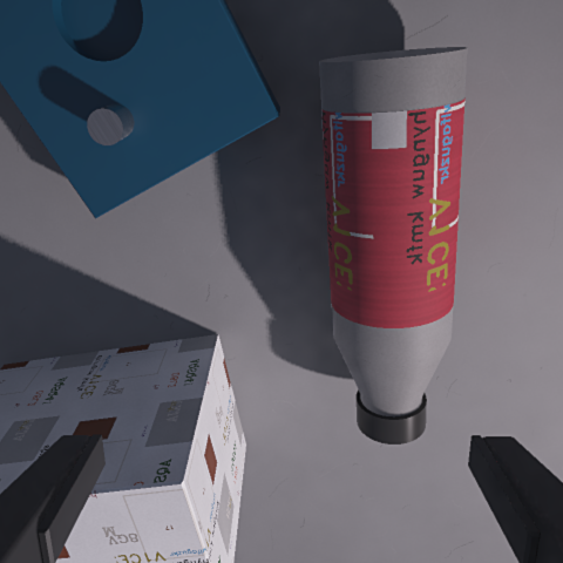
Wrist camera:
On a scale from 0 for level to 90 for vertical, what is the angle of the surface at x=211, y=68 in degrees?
0

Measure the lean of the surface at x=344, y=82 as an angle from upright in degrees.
43

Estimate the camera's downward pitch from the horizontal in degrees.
65

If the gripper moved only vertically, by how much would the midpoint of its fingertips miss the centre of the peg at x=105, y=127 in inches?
3.1

